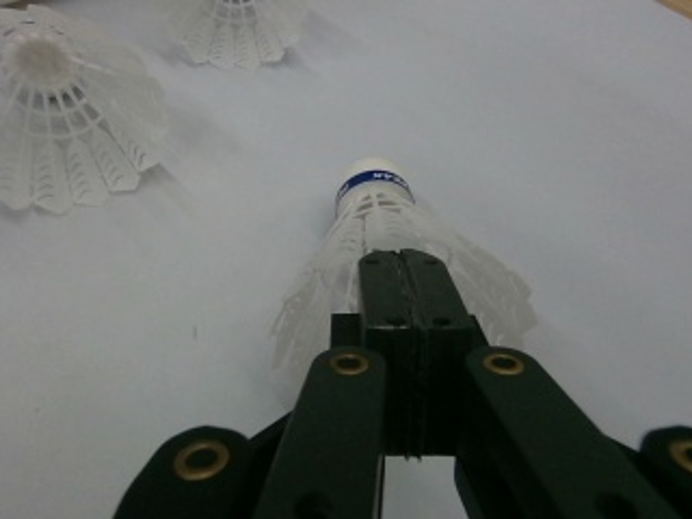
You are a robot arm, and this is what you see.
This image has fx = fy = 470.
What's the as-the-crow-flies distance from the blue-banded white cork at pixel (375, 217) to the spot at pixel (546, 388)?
approx. 9.1 cm
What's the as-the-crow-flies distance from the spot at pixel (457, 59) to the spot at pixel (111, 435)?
approx. 22.0 cm
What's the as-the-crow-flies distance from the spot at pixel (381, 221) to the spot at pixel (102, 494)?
approx. 10.4 cm
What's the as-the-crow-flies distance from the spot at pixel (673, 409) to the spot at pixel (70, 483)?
approx. 17.3 cm
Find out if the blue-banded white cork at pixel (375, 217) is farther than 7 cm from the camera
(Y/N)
Y
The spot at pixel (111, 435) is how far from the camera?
approx. 12.3 cm
